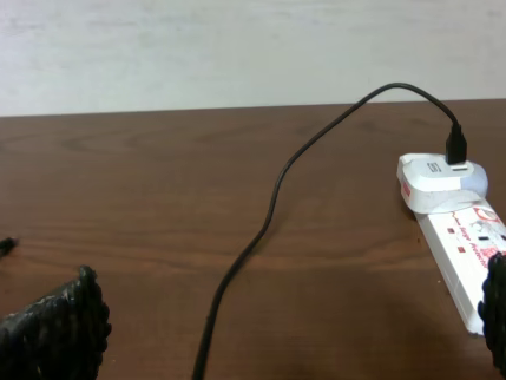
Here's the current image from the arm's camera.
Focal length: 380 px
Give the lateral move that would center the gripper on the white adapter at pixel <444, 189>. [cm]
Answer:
right by 13.3
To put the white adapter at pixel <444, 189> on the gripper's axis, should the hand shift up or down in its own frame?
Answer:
down
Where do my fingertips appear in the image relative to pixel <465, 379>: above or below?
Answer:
above
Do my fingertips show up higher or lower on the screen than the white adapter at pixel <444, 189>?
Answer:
lower
